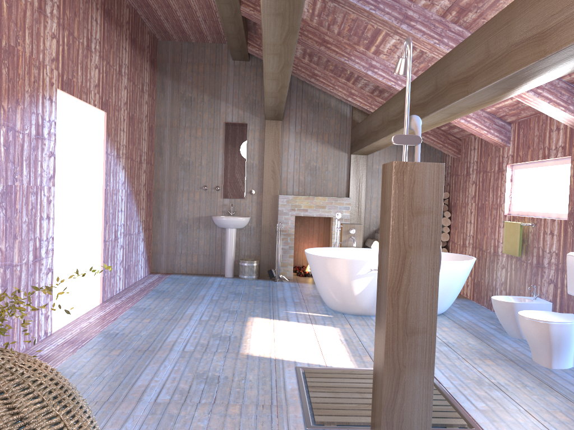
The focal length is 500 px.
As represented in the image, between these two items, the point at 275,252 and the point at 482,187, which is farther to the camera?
the point at 275,252

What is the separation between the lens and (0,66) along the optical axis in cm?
342

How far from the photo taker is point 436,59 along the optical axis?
495cm

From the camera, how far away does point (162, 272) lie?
25.8 ft

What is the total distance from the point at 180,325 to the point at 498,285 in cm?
369

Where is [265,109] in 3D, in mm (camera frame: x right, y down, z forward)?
(-288, -1446, 6803)

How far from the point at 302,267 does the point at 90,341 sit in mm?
5027

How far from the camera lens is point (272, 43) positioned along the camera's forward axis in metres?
3.85

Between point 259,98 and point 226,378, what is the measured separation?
5.27m

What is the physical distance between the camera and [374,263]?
17.1ft

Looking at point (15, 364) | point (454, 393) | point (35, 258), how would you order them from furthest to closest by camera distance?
point (35, 258), point (454, 393), point (15, 364)

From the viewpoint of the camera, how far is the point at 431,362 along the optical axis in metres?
2.49

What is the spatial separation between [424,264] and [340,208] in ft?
17.3

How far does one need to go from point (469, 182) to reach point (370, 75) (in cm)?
229

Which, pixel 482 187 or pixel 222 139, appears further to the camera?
pixel 222 139

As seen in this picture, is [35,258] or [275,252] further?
[275,252]

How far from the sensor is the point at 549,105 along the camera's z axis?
4.17 meters

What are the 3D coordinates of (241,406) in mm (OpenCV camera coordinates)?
(-276, 1162, 3008)

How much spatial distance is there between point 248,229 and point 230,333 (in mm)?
3436

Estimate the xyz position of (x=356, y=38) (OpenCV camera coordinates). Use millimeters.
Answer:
(763, -1928, 5438)

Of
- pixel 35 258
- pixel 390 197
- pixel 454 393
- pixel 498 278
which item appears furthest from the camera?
pixel 498 278

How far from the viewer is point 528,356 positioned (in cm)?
423

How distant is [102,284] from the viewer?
18.5 feet
